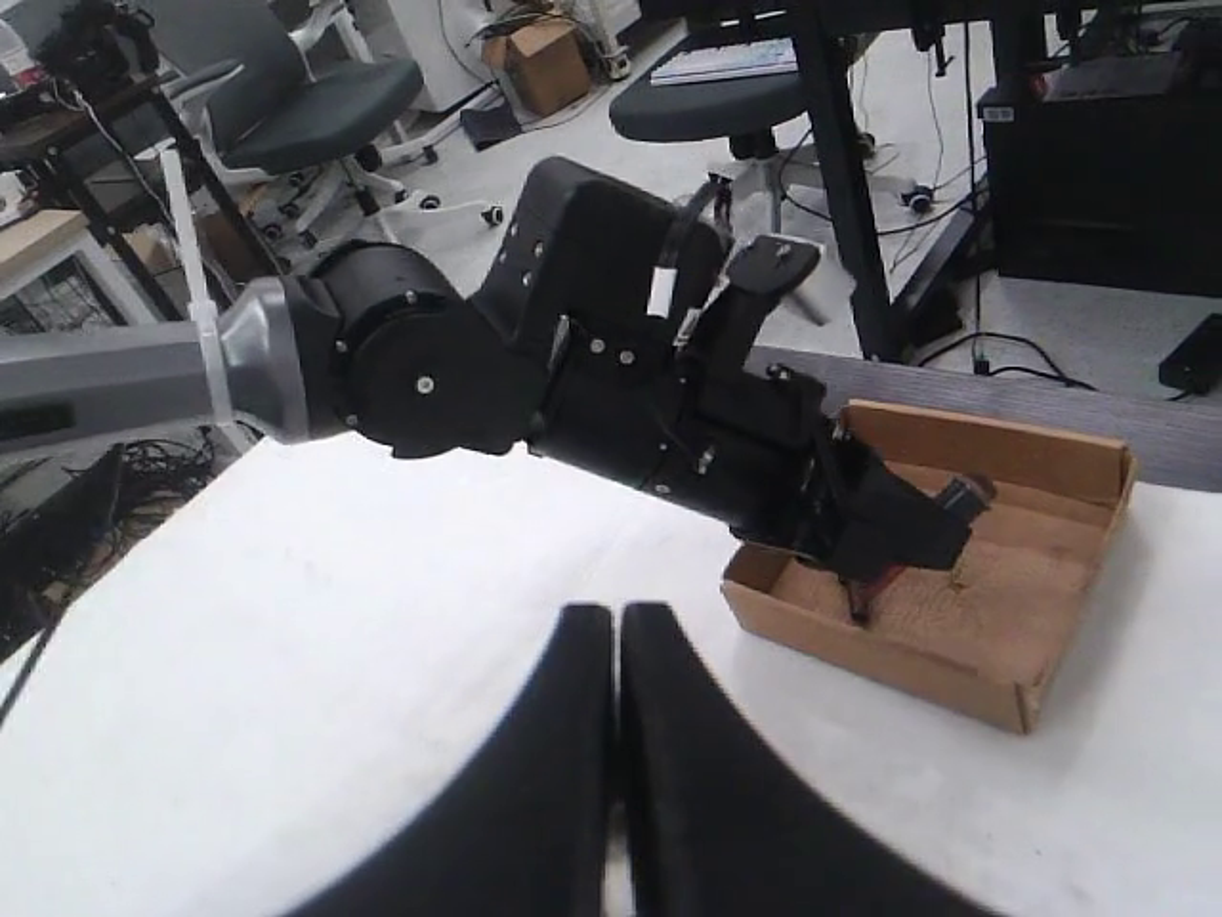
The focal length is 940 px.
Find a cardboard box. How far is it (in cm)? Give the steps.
Pixel: (537, 58)
Endpoints: (502, 83), (579, 55)
Apparent size = sqrt((579 - 502)^2 + (83 - 55)^2) = 82 px
Actual size: about 31.0 cm
Depth = focal length * actual size / apparent size = 940 * 31.0 / 82 = 355.4 cm
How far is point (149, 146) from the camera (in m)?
2.028
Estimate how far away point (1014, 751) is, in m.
0.417
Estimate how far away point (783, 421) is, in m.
0.366
